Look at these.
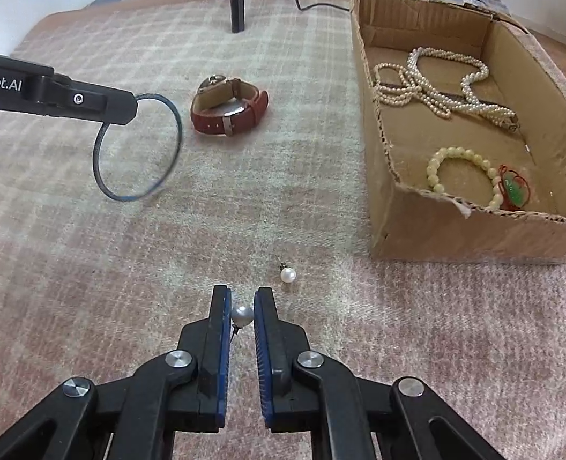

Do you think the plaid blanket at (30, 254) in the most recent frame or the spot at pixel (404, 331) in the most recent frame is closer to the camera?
the spot at pixel (404, 331) in the most recent frame
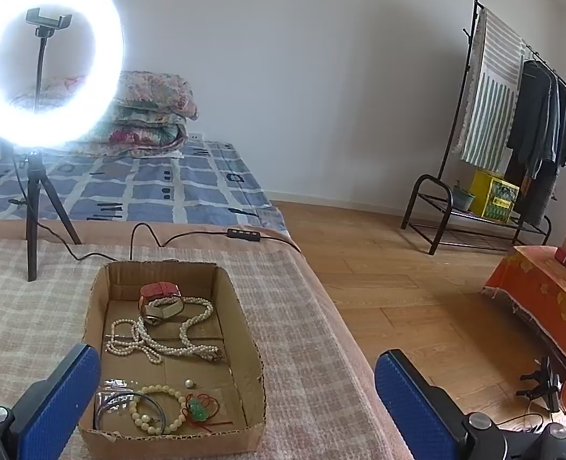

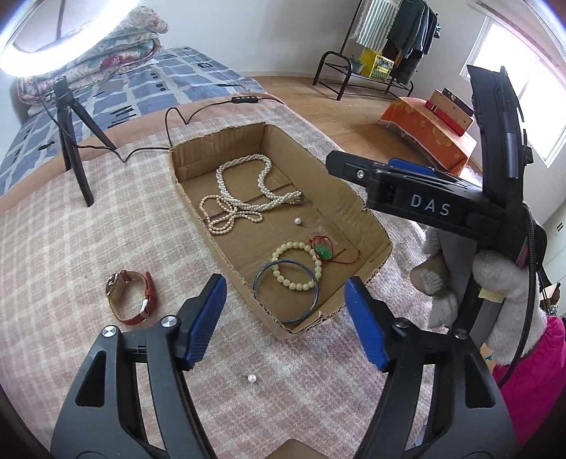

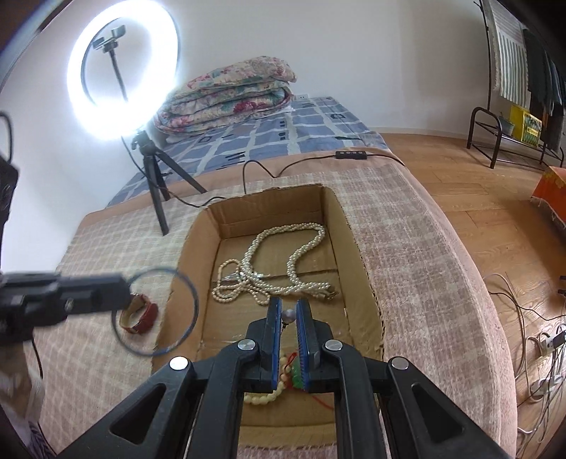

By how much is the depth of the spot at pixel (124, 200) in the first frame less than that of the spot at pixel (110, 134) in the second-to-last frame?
0.107 m
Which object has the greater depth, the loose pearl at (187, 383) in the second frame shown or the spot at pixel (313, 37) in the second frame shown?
the spot at pixel (313, 37) in the second frame shown
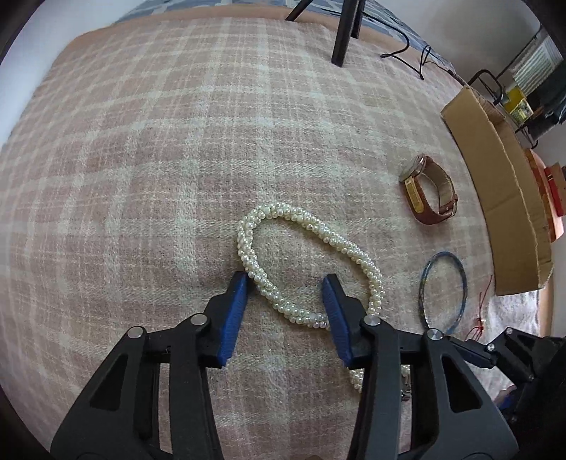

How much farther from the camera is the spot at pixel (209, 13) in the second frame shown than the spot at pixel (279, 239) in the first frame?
1.199 m
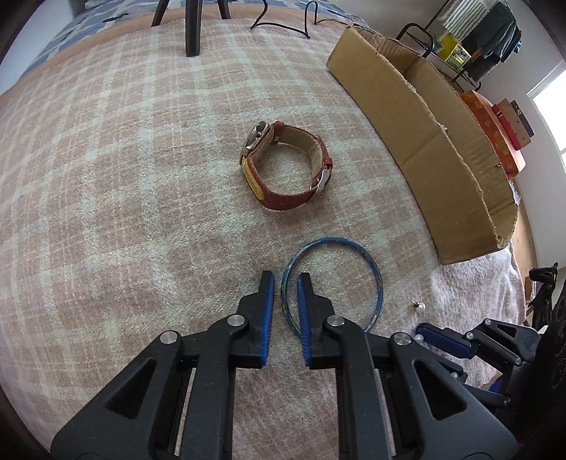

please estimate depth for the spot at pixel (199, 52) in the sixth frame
about 0.168 m
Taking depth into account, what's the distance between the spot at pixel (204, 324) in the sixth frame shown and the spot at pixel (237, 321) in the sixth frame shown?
about 0.040 m
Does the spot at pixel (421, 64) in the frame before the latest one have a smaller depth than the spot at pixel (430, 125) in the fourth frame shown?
yes
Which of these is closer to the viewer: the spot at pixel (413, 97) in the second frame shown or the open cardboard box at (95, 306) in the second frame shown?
the open cardboard box at (95, 306) in the second frame shown
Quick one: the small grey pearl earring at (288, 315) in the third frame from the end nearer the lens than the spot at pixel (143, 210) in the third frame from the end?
yes
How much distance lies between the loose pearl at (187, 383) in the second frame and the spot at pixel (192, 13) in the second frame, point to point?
about 1.676 m
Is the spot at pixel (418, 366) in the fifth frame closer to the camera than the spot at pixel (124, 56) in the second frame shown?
yes
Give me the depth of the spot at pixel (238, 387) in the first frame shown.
about 0.153 m
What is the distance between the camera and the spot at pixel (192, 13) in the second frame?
about 1.371 m
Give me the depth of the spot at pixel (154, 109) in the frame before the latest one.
about 0.134 m
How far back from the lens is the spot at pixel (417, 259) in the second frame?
about 1.651 m
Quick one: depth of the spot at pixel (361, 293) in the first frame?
about 0.178 m
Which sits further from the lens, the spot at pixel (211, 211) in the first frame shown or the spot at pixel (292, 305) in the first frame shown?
the spot at pixel (211, 211) in the first frame shown
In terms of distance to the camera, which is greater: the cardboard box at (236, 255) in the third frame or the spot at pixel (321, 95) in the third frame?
the spot at pixel (321, 95) in the third frame
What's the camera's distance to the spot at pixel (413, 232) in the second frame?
about 2.005 m
